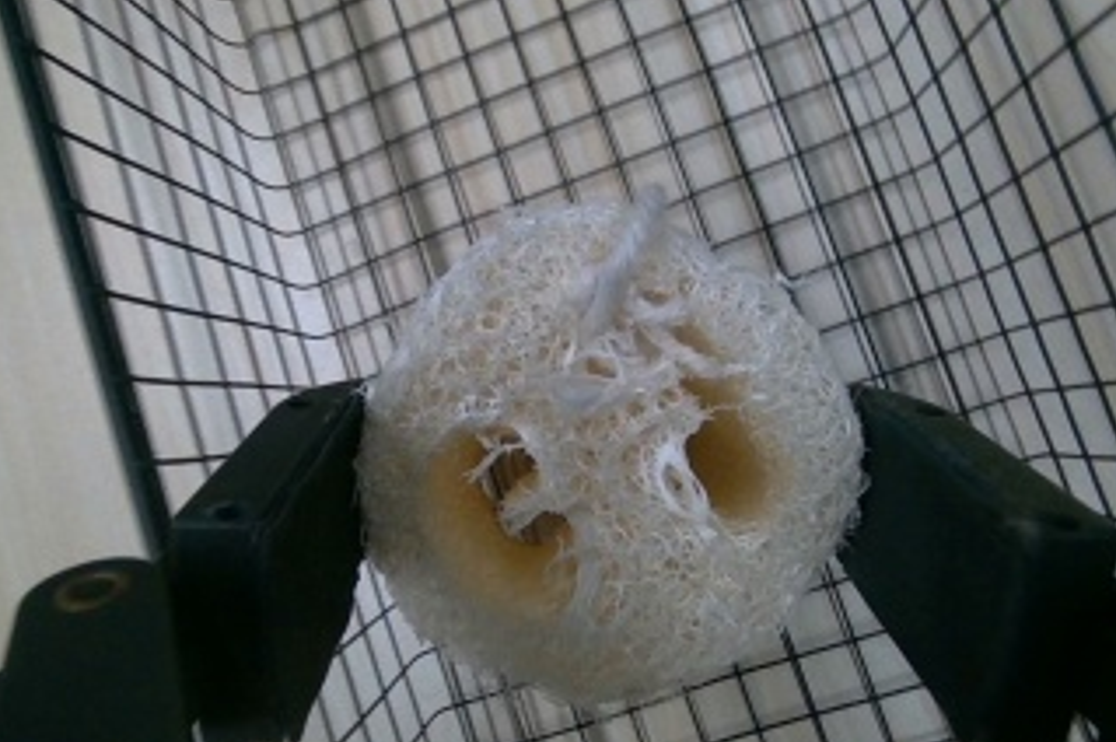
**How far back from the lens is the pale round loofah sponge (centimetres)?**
7.6

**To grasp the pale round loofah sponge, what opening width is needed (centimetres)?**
4.9

